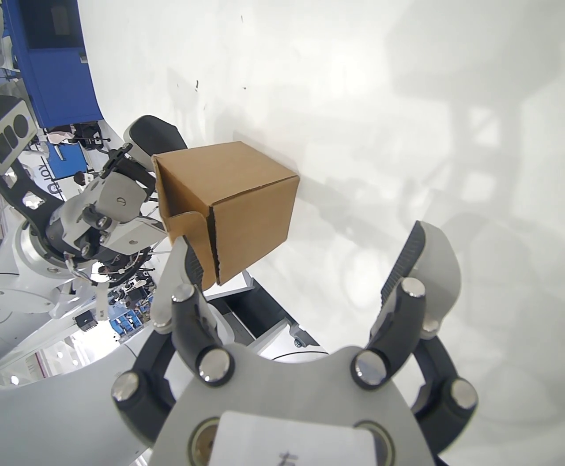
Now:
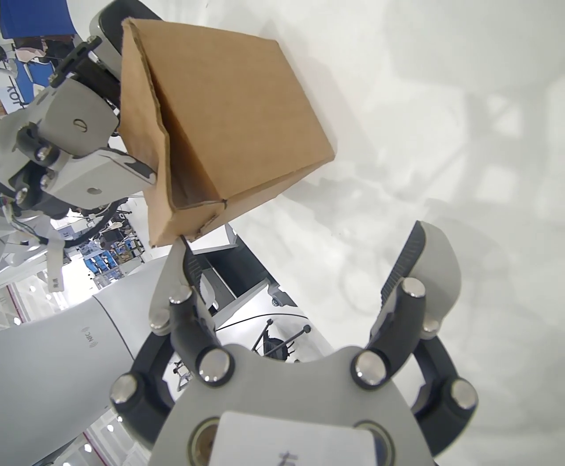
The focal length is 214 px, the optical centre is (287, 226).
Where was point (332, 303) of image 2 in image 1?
[325, 319]
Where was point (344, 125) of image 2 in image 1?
[298, 180]
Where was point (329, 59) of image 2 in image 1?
[280, 142]
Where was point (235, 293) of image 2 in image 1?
[255, 335]
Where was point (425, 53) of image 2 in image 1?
[329, 134]
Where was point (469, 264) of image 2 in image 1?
hidden
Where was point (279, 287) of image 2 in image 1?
[299, 326]
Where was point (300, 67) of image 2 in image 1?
[265, 147]
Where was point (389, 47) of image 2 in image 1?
[310, 133]
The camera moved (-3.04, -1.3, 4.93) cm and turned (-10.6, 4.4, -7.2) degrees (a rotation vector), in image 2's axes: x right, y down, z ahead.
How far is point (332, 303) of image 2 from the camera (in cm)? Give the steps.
In image 1: (325, 319)
Lens distortion: small
Without the rotation = (325, 319) rotated by (10.6, -4.4, 7.2) degrees = (298, 277)
Shift in x = 298 - 332 = -34 px
Pixels from centre = 298 - 287 = 11 px
Depth = (focal length · move right - pixels from centre · move ahead) / shift = (214 · (-3.04) - 11 · 4.93) / (-34) = (-650.56 - 54.23) / (-34) = -704.79 / (-34) = 20.7 cm
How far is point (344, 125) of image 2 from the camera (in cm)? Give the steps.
In image 1: (298, 180)
Lens distortion: small
Without the rotation = (298, 180) rotated by (10.6, -4.4, 7.2) degrees = (290, 137)
Shift in x = 290 - 344 = -54 px
Pixels from centre = 290 - 287 = 3 px
Depth = (focal length · move right - pixels from centre · move ahead) / shift = (214 · (-3.04) - 3 · 4.93) / (-54) = (-650.56 - 14.79) / (-54) = -665.35 / (-54) = 12.3 cm
